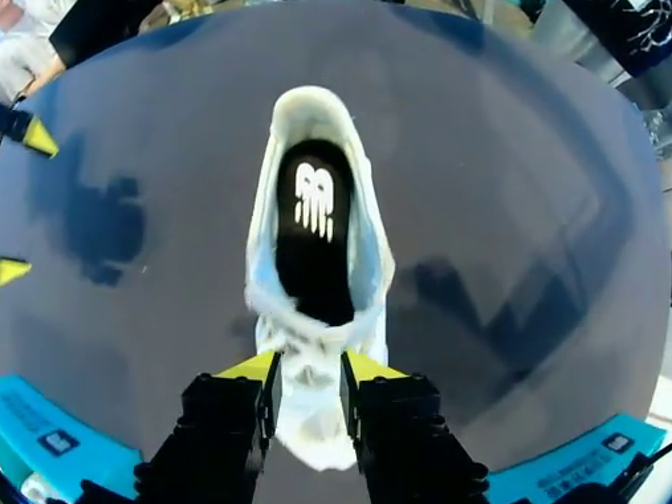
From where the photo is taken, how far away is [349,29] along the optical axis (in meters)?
0.282

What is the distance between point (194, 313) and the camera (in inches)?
9.72

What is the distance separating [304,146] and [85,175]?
0.334 meters

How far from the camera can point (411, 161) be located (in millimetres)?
264

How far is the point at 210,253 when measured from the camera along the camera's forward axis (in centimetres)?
25.3

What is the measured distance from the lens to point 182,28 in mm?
285

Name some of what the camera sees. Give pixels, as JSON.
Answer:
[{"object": "shoe tongue", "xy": [310, 386]}]

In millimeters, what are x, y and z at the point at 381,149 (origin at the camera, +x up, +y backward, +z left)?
(102, -265, -46)

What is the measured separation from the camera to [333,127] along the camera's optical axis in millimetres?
163

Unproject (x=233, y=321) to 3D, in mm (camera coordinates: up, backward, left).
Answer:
(-67, -247, 95)

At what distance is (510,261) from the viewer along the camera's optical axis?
0.838 feet

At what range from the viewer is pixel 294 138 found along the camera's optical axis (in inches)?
6.96

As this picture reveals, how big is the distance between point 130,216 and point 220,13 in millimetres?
337

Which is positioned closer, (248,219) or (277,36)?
(248,219)

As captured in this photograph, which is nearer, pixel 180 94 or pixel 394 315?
pixel 394 315

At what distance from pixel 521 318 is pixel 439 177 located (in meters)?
0.177

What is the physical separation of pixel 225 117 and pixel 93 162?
0.214 metres
